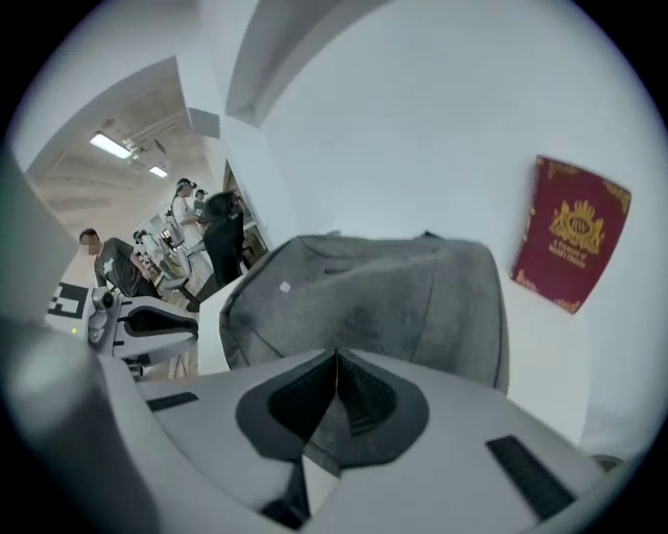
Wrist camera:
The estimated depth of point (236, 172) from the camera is 34.3 in.
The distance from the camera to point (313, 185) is 25.2 in.
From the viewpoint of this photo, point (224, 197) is 31.7 in away.
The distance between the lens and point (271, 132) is 25.0 in.
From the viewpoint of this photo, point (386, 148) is 12.6 in away.
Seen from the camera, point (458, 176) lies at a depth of 9.3 in.
